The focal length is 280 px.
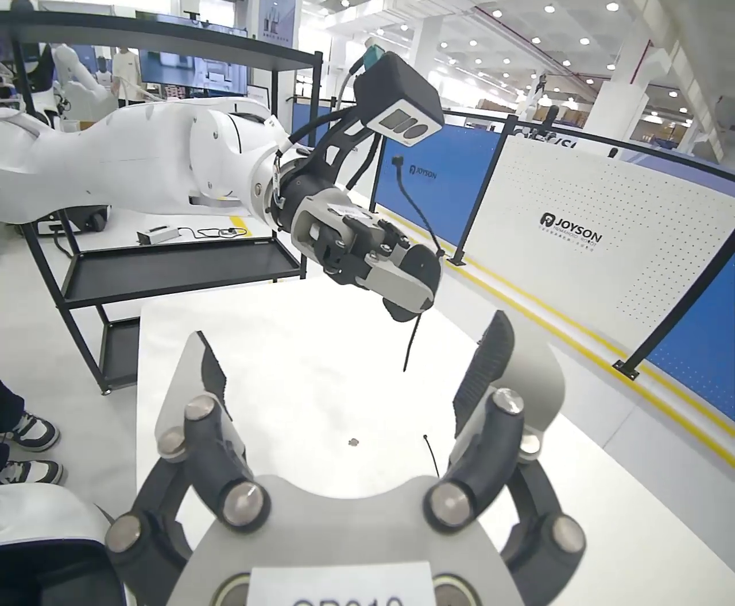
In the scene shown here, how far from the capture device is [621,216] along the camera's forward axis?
1.276 meters

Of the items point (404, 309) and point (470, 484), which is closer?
point (470, 484)

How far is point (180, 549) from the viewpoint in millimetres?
63

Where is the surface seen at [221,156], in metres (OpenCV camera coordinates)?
(-0.129, -0.133, 0.255)

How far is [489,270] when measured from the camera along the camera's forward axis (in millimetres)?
1863

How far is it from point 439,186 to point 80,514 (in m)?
2.257

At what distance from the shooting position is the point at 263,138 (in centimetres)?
26.9

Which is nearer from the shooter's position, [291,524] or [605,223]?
[291,524]

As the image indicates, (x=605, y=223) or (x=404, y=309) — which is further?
(x=605, y=223)

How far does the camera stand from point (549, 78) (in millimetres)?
4872

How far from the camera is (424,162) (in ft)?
6.855

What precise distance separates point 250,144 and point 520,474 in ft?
1.003

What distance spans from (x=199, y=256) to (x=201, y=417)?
3.338 feet

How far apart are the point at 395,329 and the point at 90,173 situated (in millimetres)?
490

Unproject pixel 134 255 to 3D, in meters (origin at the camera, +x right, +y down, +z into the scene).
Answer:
(-0.738, -0.143, 0.890)

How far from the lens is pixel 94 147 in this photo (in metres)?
0.251

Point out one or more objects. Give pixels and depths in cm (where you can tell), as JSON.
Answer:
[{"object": "zip tie", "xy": [417, 209]}, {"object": "black shelf cart", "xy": [173, 269], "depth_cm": 86.1}]

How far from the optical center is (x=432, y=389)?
45.3 cm
